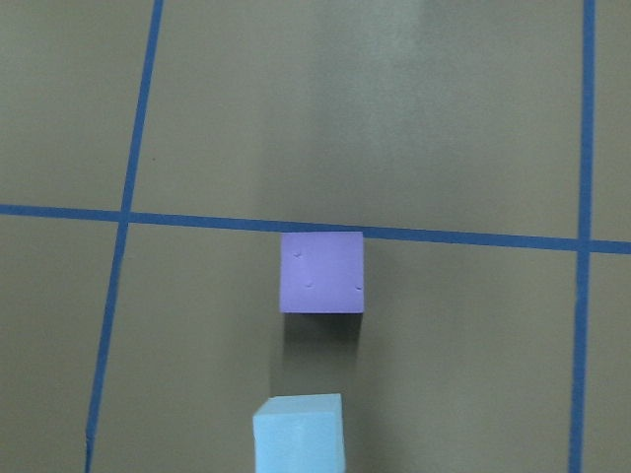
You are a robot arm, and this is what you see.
Prompt: At what distance from the camera does the purple block at 321,270 appear? Give it in cm. Format: JSON
Response: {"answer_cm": 34.5}

Prompt: How far is the point at 191,138 from me, looking through this camera? Give it in cm. Format: JSON
Response: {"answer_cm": 43.5}

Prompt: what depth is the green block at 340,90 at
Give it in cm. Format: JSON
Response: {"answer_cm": null}

Prompt: Tell me how far into the scene the point at 579,104 sits, measured from the camera. Give it in cm. Format: JSON
Response: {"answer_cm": 40.8}

